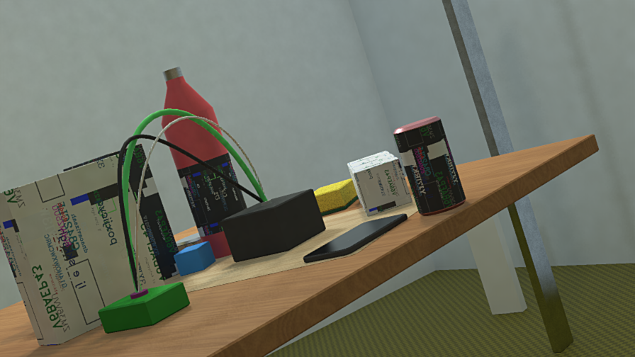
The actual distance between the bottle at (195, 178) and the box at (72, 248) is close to 0.31m.
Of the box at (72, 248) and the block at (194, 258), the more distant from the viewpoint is the block.
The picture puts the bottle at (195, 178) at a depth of 1.50m.
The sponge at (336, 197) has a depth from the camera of 1.60m.
